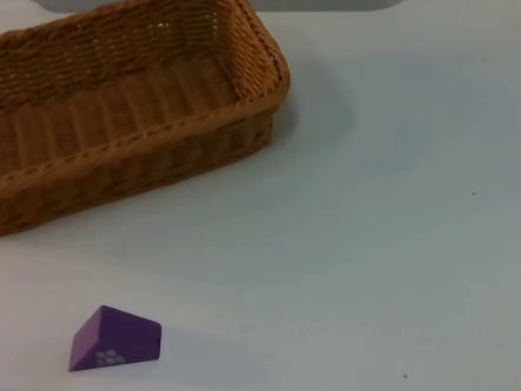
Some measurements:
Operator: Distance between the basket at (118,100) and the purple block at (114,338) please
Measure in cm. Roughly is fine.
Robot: 27 cm
